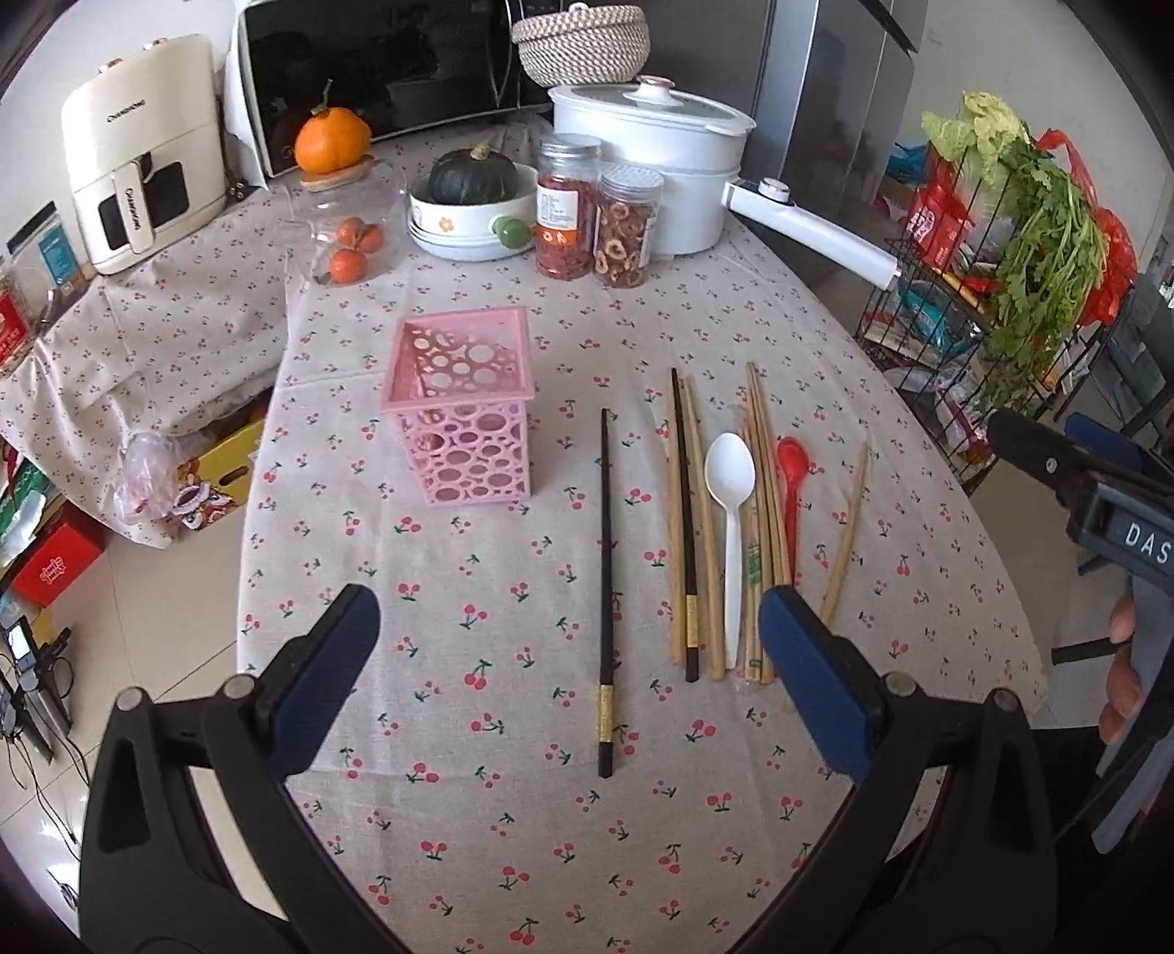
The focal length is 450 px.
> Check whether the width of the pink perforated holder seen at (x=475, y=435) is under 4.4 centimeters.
no
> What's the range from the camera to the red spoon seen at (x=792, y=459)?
about 30.8 centimeters
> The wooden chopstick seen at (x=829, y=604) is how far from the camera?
about 24.5 centimeters
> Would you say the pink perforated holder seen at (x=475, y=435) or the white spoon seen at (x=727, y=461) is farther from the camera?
the white spoon
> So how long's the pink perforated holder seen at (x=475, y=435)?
about 11.7 centimeters
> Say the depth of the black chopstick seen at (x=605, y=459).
about 30.8 centimeters
